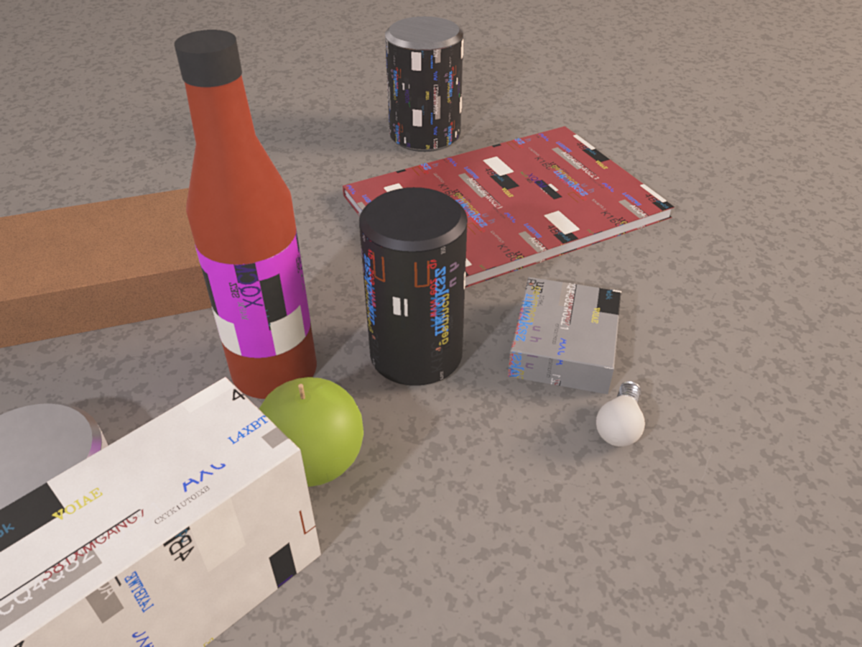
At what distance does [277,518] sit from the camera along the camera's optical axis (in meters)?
0.362

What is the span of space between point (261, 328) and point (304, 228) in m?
0.208

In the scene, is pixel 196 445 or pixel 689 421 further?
pixel 689 421

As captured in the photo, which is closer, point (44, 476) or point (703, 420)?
point (44, 476)

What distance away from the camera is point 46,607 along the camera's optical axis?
11.37 inches

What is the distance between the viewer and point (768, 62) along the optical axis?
0.898 m

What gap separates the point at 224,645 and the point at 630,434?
0.257 metres

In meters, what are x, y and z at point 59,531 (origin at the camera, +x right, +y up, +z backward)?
(-0.158, -0.089, -0.314)

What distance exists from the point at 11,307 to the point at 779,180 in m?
0.664

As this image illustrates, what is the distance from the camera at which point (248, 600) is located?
0.380 meters

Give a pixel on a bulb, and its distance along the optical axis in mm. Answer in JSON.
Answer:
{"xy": [621, 417], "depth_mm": 448}

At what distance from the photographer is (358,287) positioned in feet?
1.915

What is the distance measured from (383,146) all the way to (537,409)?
0.371 metres

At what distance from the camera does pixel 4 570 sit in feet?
0.986

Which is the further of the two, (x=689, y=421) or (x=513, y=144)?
(x=513, y=144)

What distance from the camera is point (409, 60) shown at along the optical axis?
675 mm

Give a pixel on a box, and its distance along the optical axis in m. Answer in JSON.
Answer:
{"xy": [566, 335], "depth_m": 0.504}

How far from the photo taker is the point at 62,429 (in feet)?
1.421

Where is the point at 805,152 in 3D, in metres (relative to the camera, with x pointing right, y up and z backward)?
(0.376, 0.172, -0.738)
